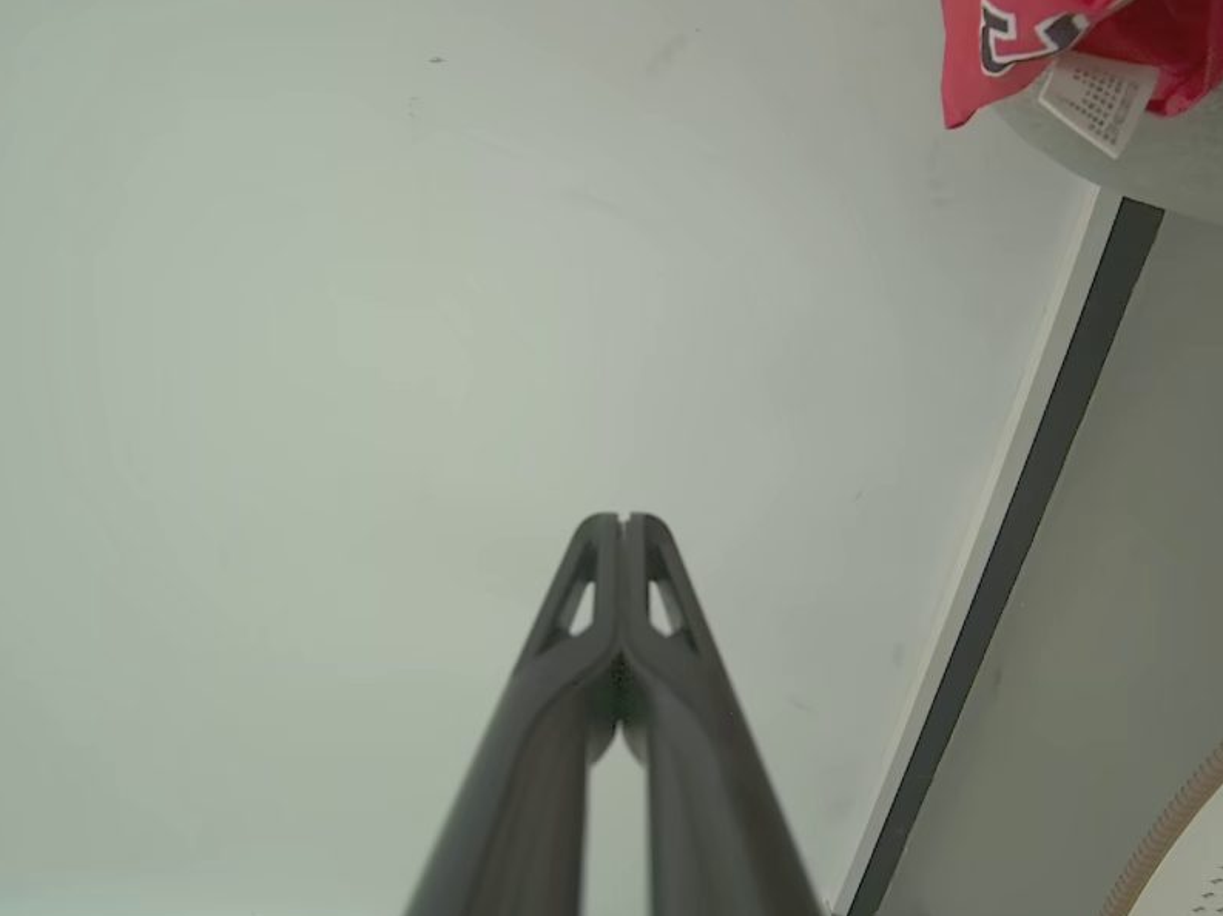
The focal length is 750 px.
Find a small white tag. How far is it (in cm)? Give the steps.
Position in the image: (1097, 91)
Opposite edges: (1050, 69), (1138, 116)
Span in the image = sqrt((1138 - 1050)^2 + (116 - 69)^2) = 100 px
True span ≈ 2.5 cm
Depth = focal length * true span / span in the image = 750 * 2.5 / 100 = 18.8 cm
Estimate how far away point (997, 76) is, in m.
0.199
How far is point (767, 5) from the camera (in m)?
0.519
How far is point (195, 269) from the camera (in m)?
0.583
